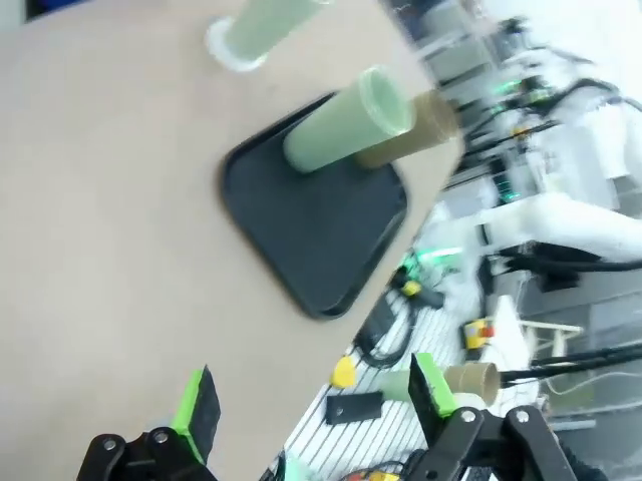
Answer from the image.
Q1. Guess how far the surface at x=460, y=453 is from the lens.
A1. Approximately 81 mm

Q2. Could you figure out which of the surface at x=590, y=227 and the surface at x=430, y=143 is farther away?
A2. The surface at x=590, y=227

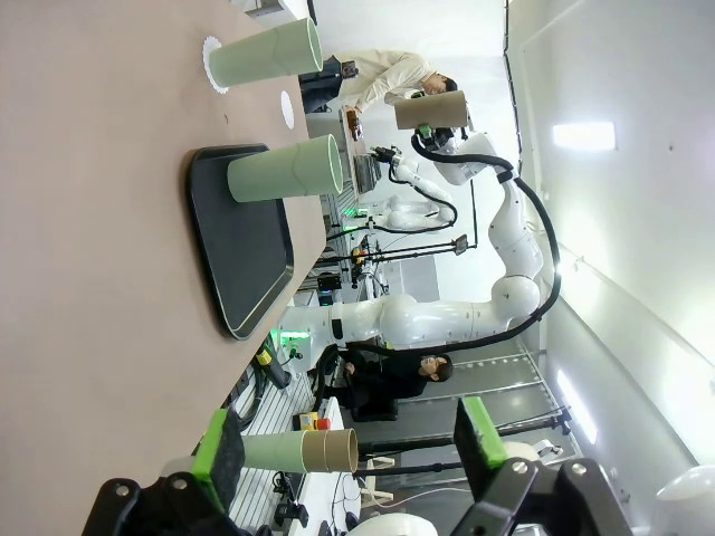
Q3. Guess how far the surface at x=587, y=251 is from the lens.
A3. Approximately 3090 mm

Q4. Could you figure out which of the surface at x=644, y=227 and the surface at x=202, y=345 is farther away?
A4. The surface at x=644, y=227

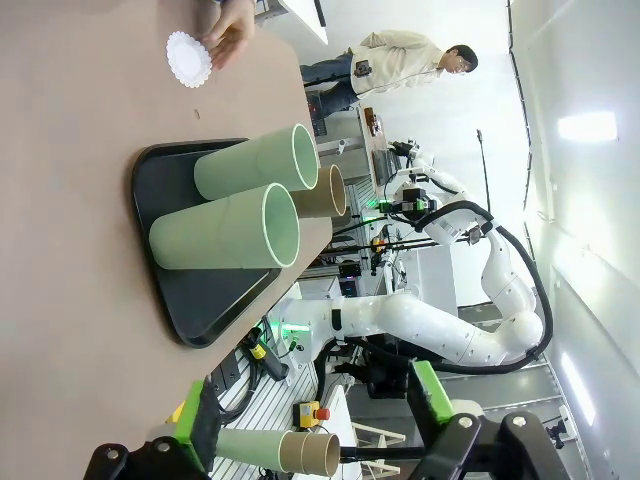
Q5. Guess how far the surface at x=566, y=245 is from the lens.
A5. Approximately 3063 mm

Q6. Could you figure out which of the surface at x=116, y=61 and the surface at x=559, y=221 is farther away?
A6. The surface at x=559, y=221

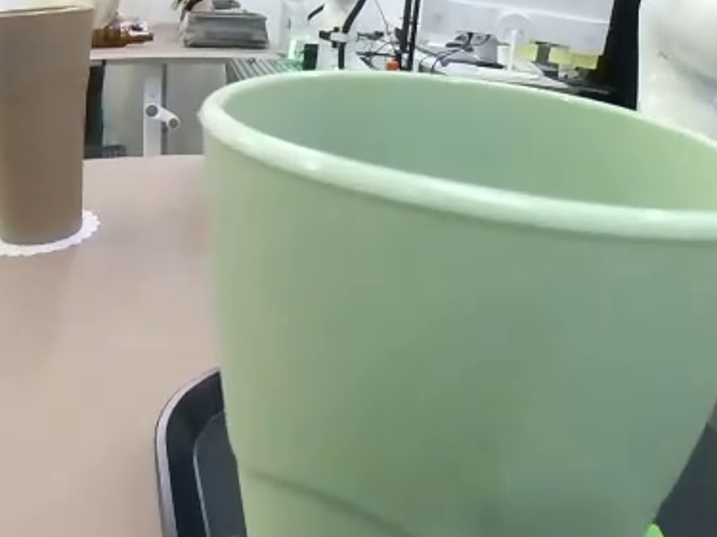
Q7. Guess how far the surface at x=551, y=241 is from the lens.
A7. Approximately 62 mm

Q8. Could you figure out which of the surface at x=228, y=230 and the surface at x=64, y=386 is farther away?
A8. The surface at x=64, y=386

